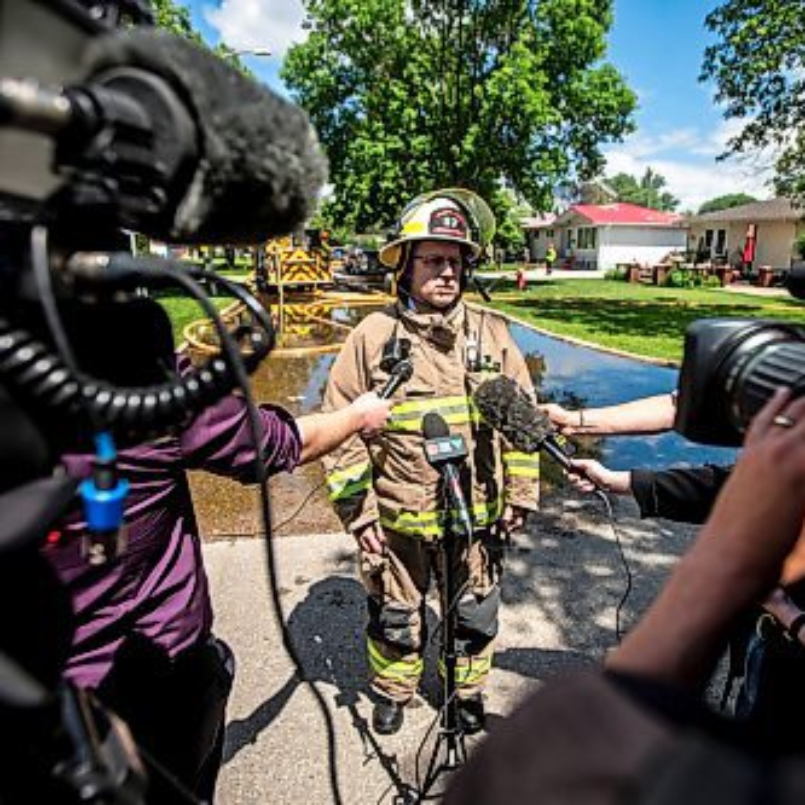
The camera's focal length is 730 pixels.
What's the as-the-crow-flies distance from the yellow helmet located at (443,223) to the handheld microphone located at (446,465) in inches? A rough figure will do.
About 23 inches.

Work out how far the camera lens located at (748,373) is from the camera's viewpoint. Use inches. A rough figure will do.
About 29 inches.

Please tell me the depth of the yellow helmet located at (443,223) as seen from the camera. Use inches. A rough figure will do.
About 64 inches.

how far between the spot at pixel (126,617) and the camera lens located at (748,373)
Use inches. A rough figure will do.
About 33 inches.

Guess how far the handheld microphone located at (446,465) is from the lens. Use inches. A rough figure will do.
About 52 inches.

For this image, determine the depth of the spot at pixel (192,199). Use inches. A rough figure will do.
About 23 inches.

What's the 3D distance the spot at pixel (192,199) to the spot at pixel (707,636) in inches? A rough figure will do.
About 20 inches.

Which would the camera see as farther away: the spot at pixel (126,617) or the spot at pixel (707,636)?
The spot at pixel (126,617).

